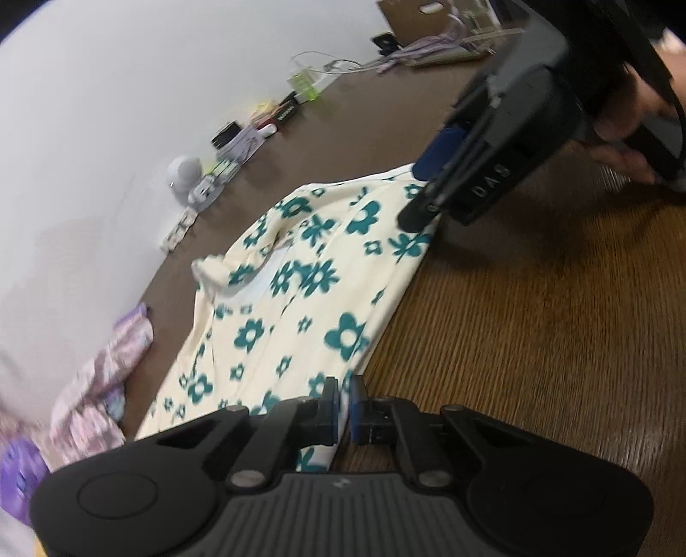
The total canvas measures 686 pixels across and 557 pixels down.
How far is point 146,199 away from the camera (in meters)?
0.577

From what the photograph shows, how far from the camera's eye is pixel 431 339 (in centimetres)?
16.6

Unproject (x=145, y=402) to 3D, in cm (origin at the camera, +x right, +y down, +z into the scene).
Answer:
(-23.4, 10.9, 31.6)

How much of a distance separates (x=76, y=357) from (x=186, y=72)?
729 millimetres

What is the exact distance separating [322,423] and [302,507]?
5.0 centimetres

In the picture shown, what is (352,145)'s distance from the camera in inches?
14.64

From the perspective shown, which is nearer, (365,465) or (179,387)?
(365,465)

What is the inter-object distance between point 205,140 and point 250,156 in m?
0.136

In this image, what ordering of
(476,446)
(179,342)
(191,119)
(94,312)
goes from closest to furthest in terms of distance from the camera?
(476,446) → (179,342) → (94,312) → (191,119)

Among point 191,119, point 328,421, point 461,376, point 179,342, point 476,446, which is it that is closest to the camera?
point 476,446

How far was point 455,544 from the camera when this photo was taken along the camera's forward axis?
41mm

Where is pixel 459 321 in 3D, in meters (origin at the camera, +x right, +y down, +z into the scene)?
(0.062, 0.006, 0.162)

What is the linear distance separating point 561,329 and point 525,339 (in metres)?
0.019

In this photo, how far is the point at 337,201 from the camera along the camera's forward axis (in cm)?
27.4

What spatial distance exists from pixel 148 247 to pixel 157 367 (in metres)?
0.382

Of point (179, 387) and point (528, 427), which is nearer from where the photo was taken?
point (528, 427)

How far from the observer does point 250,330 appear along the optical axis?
258 millimetres

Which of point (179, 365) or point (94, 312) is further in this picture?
point (94, 312)

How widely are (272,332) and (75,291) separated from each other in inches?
21.72

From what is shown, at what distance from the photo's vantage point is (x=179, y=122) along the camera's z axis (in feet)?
1.970

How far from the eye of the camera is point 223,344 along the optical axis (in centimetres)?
25.6

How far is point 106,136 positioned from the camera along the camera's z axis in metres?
0.473

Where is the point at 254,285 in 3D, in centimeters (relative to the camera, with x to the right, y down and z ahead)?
(-8.4, -2.4, 29.6)
